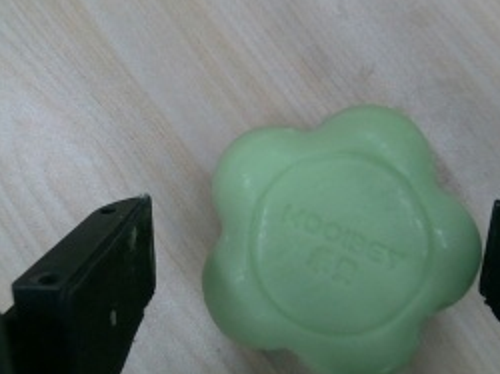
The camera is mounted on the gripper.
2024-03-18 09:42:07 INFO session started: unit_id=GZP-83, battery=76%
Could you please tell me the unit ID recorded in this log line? GZP-83
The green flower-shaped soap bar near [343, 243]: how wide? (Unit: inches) Something like 2.4 inches.
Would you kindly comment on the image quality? The image is somewhat soft and low in resolution, with fairly even, muted lighting.
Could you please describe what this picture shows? The picture shows a light green, flower-shaped object with raised lettering on a pale wood-grain surface, with black gripper fingers on either side.
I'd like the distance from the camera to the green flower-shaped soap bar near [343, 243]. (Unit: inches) Roughly 3.7 inches from the viewpoint.
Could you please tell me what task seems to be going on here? Probably grasping the green object.
